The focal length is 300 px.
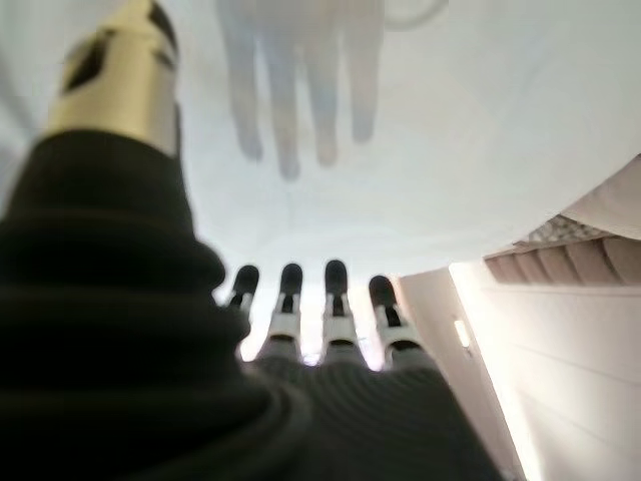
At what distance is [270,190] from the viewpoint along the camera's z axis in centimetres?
18.6

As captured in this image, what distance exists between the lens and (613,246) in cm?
103.6

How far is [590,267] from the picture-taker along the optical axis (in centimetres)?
117.6

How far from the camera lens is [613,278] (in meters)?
1.085

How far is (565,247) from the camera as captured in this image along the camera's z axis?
4.160ft

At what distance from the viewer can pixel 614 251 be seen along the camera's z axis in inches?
40.88
